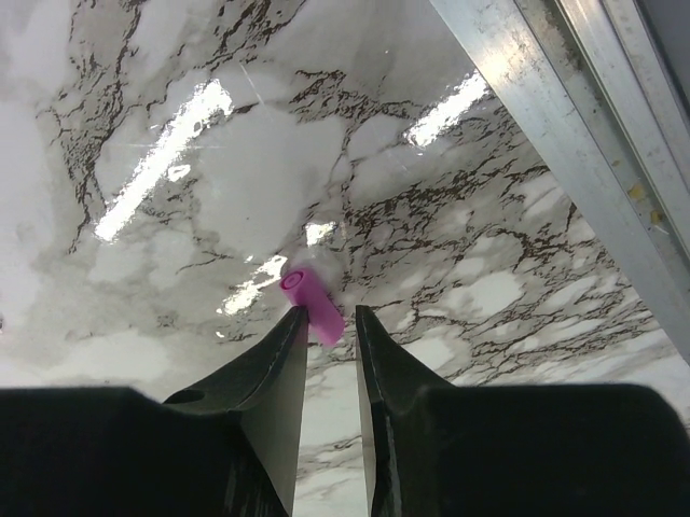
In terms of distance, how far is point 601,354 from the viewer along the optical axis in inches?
7.61

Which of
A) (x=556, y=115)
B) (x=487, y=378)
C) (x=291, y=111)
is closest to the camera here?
(x=291, y=111)

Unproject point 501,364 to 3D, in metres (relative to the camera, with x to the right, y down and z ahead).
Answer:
(0.070, 0.047, 0.193)

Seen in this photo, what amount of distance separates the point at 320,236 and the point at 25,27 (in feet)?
0.316

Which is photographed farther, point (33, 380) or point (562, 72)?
point (33, 380)

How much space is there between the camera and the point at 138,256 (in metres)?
0.147

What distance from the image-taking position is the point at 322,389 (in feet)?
0.641

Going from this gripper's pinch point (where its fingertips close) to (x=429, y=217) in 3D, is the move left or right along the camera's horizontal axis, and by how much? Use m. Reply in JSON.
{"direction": "right", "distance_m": 0.034}

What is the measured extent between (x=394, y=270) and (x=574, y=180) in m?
0.069

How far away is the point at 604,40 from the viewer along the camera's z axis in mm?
130

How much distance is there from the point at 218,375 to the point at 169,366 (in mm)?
108

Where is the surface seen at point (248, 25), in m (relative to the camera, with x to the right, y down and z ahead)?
(-0.025, -0.060, 0.107)

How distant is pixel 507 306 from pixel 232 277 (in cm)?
10.9

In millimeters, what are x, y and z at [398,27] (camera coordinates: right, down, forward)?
(13, -61, 110)

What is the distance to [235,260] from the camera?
0.150 m

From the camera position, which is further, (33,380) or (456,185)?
(33,380)

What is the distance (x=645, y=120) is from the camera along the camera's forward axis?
14.7cm

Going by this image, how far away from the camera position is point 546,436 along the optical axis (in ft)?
0.102

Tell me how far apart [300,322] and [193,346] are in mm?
67

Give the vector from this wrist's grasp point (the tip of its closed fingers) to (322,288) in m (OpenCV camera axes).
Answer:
(-0.003, -0.009, 0.011)

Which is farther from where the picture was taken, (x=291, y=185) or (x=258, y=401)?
(x=291, y=185)

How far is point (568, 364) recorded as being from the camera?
0.196m

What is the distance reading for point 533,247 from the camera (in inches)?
6.09

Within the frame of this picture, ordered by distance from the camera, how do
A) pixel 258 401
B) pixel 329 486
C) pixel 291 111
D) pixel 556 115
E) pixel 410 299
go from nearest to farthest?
pixel 258 401, pixel 291 111, pixel 556 115, pixel 410 299, pixel 329 486

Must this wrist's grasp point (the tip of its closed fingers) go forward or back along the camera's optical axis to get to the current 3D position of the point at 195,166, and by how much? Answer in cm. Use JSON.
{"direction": "back", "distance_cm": 2.0}

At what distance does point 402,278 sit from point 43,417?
5.31 inches

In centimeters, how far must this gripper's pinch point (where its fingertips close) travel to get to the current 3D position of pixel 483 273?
6.0
